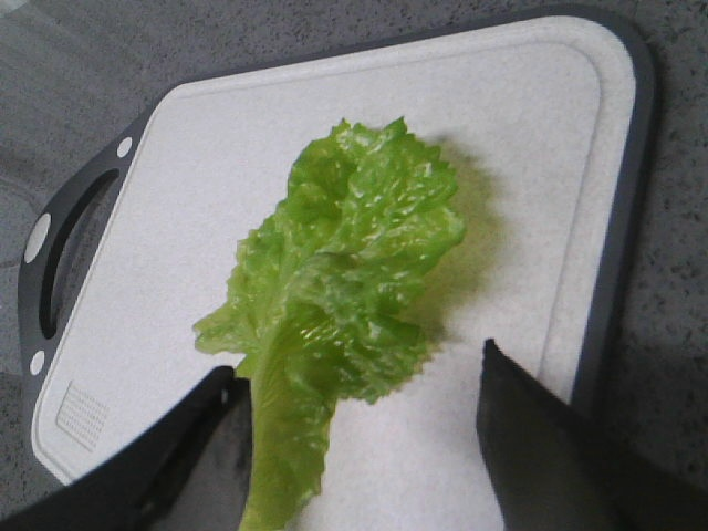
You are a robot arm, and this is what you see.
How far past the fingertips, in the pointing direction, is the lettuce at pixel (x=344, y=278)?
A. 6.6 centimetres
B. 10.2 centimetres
A
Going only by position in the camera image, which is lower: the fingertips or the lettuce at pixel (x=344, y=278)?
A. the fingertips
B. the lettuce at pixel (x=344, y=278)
A
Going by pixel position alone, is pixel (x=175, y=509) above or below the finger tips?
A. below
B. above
A
